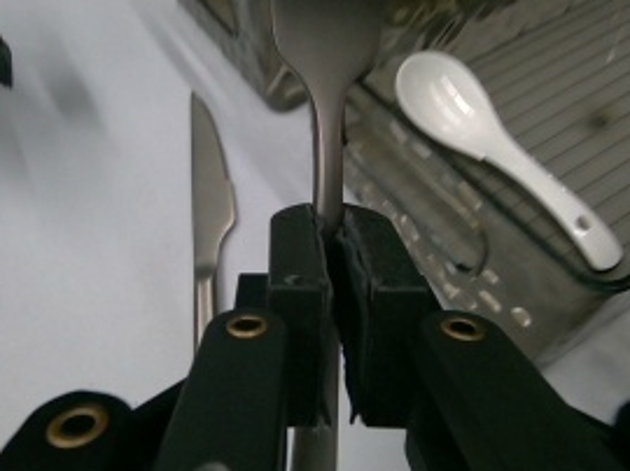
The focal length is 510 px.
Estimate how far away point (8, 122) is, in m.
0.314
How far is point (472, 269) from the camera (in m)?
0.180
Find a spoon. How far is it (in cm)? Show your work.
Pixel: (444, 103)
Edge pixels: (406, 60), (612, 266)
Apparent size = √((612 - 406)² + (266 - 60)²) = 291 px
Actual size ≈ 13.3 cm
Distance = focal length × actual size / apparent size = 510 × 13.3 / 291 = 23.3 cm
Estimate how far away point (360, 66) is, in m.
0.084
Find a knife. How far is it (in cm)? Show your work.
Pixel: (215, 213)
Edge pixels: (194, 219), (234, 219)
Apparent size = 234 - 194 = 40 px
Actual size ≈ 2.0 cm
Distance = focal length × actual size / apparent size = 510 × 2.0 / 40 = 25.5 cm
